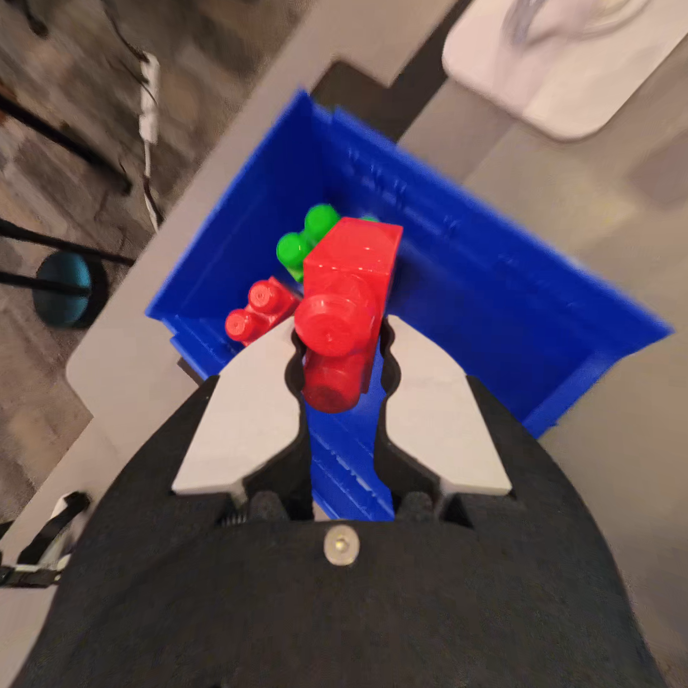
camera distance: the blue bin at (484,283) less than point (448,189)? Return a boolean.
False
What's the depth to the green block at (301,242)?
233 millimetres.
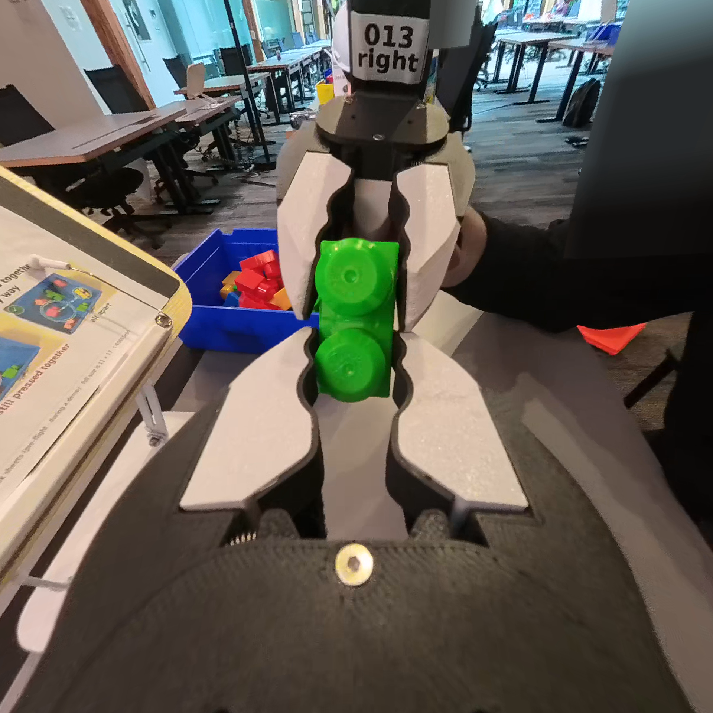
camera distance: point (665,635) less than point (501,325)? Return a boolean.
True
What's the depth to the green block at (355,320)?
115 millimetres.
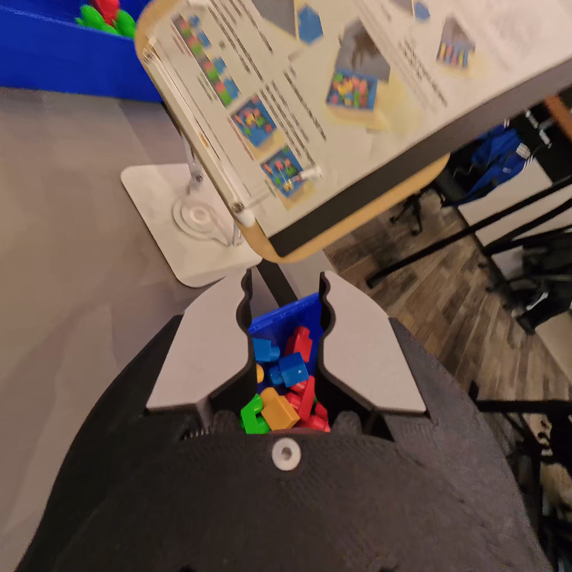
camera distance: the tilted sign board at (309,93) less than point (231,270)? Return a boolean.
True
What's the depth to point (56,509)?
46 millimetres.
